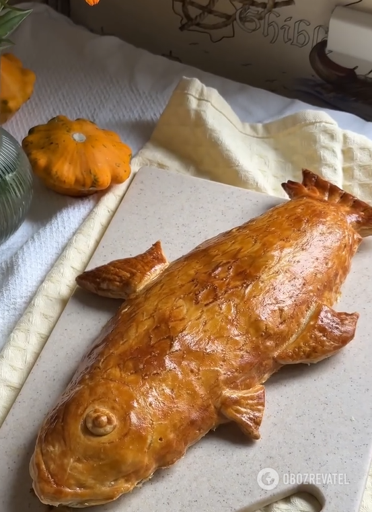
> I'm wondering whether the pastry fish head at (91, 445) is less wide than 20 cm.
Yes.
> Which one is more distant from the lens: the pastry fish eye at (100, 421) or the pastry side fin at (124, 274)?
The pastry side fin.
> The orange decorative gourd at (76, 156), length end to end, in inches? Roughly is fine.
4 in.
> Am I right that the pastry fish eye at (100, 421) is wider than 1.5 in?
No.
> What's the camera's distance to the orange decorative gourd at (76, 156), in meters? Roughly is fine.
0.94 m.
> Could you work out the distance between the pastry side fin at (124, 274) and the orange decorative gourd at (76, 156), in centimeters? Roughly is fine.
16 cm.
